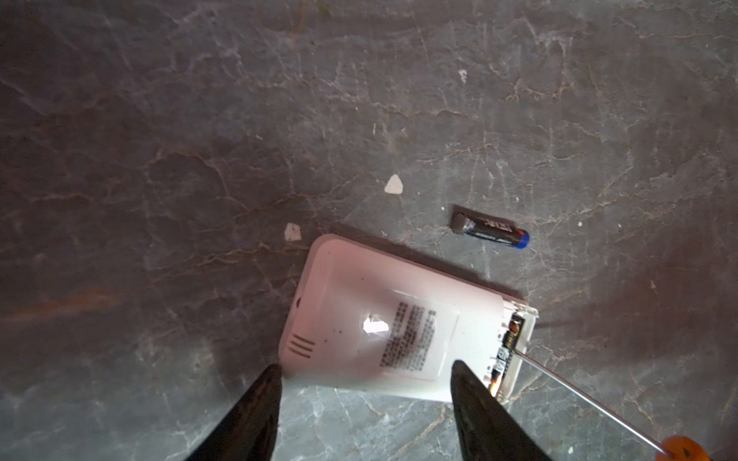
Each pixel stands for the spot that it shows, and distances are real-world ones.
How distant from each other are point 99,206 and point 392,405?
0.467 feet

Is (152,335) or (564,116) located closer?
(152,335)

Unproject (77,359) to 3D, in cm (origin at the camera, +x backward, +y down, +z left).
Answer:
(-8.8, 4.1, 9.8)

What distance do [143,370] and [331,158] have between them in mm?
102

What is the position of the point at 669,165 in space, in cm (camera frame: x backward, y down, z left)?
(-18.1, -4.2, -21.1)

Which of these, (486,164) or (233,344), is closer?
(233,344)

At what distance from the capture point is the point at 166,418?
3.88 inches

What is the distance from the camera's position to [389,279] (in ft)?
0.338

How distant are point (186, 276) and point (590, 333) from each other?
23.5 cm

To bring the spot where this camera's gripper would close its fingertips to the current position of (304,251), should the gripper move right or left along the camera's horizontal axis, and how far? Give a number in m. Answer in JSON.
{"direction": "left", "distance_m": 0.025}

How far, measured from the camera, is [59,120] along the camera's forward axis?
0.080m

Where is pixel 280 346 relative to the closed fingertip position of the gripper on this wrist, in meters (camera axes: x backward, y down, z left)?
(-0.011, -0.006, 0.034)

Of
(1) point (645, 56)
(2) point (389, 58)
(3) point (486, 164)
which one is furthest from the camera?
(1) point (645, 56)

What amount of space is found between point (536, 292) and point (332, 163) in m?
0.138

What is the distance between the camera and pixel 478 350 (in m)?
0.121

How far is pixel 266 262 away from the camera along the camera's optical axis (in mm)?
104

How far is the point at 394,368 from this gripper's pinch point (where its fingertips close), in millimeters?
19

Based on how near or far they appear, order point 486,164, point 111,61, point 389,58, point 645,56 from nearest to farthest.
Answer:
point 111,61 < point 389,58 < point 486,164 < point 645,56

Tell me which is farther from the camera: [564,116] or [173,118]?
[564,116]

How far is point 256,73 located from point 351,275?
0.258 feet

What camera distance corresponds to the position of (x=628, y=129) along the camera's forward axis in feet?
0.538

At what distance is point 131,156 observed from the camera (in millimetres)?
87

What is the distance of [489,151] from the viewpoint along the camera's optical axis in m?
0.132

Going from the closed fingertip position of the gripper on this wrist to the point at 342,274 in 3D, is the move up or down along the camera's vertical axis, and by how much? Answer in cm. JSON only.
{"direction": "up", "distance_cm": 3.5}

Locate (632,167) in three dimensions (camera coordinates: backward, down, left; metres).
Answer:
(-0.169, -0.037, -0.174)

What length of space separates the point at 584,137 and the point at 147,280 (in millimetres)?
226

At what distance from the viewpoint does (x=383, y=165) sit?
11.5cm
